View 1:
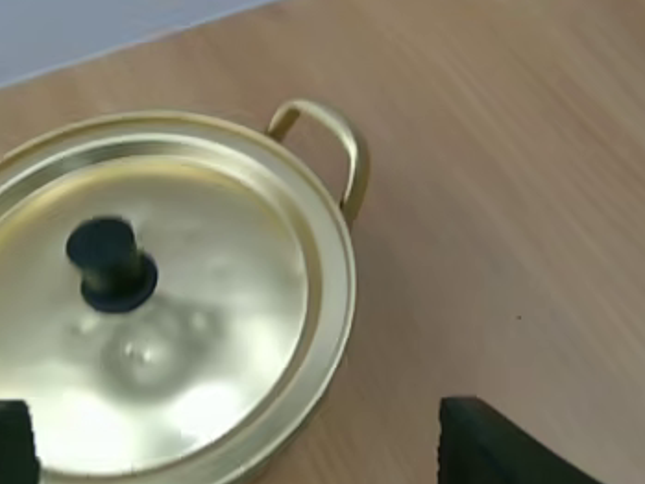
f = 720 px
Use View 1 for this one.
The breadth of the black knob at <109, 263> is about 22 millimeters.
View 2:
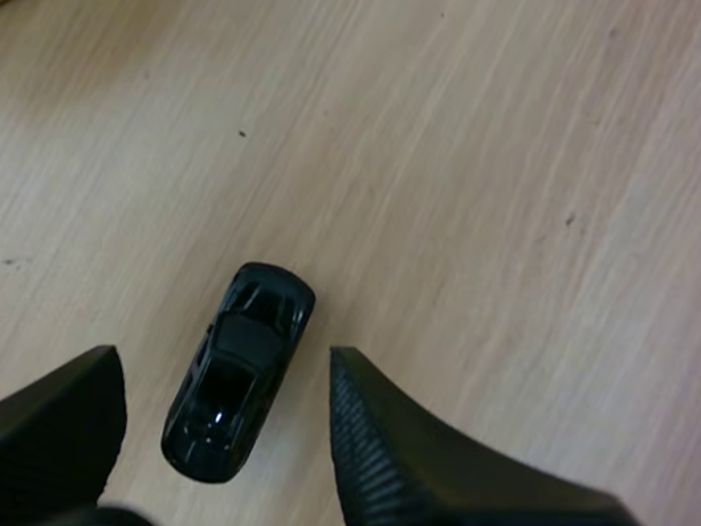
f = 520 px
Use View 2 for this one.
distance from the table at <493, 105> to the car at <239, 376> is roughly 120 millimeters
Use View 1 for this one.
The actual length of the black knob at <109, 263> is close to 33 millimeters.
